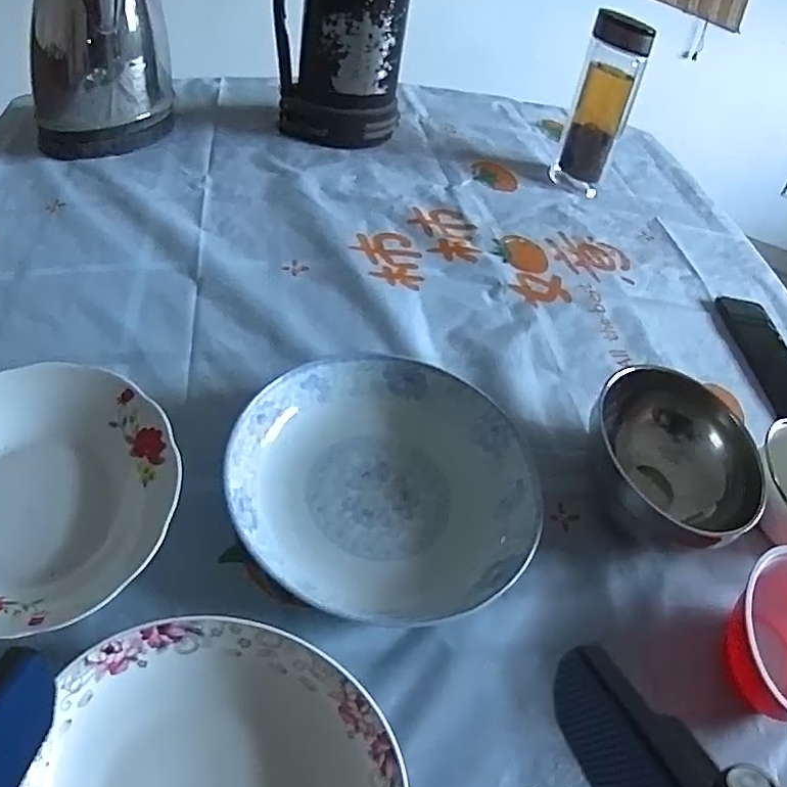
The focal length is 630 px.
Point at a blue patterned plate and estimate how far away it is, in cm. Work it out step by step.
Position in the image: (378, 484)
Endpoints: (225, 491), (540, 491)
Span in pixels = 540 - 225 = 315 px
Real span ≈ 17.9 cm
Depth = focal length * real span / span in pixels = 630 * 17.9 / 315 = 35.8 cm
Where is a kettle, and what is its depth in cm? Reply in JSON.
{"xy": [100, 60], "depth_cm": 51.4}
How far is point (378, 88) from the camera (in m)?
0.563
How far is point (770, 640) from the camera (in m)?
0.323
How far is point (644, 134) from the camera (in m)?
0.780
